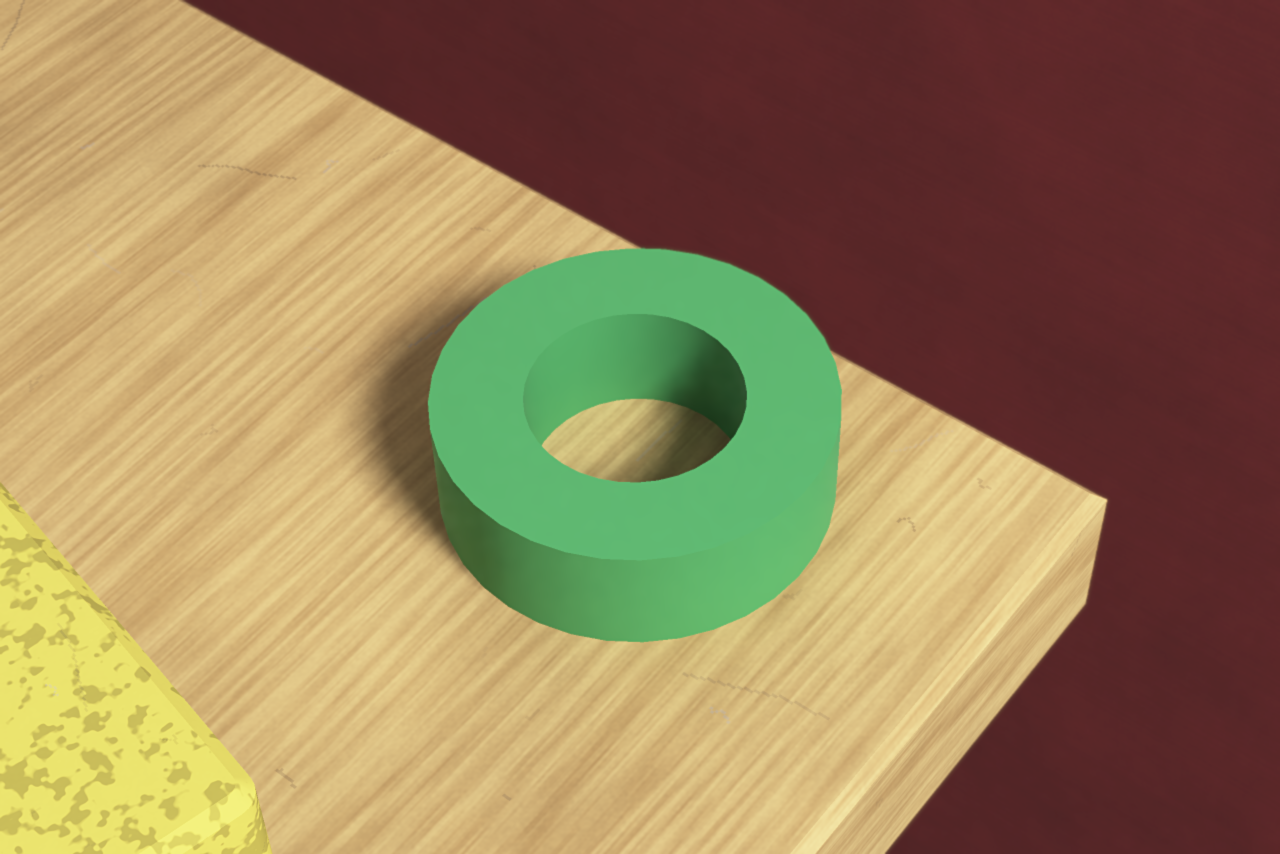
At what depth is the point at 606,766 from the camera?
0.32 meters

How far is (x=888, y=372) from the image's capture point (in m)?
0.85

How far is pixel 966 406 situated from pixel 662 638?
514mm

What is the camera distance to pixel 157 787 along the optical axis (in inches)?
10.88

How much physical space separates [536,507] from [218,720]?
53mm

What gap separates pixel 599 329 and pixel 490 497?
0.04 m

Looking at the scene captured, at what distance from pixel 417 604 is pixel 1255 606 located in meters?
0.52

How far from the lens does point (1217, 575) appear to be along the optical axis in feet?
2.65

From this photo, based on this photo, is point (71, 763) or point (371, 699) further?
point (371, 699)

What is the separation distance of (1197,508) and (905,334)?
117mm

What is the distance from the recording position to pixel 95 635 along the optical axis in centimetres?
29.1

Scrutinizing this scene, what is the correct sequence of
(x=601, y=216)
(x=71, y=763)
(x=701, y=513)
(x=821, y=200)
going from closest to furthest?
(x=71, y=763) → (x=701, y=513) → (x=821, y=200) → (x=601, y=216)

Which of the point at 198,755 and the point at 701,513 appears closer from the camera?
the point at 198,755

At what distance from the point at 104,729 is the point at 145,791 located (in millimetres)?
10

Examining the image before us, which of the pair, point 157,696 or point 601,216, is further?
point 601,216

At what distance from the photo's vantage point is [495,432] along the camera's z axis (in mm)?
337

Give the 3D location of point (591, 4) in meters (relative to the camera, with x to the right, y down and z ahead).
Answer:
(-0.017, -0.146, 0.829)

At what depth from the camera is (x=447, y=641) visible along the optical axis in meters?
0.34

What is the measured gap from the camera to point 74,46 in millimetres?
422

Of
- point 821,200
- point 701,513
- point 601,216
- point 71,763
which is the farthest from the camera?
point 601,216

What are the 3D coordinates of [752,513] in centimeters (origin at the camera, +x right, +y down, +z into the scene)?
(1.5, 1.2, 32.7)

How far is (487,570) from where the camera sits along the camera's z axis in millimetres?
339

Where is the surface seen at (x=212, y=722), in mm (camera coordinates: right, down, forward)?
(-59, 41, 329)
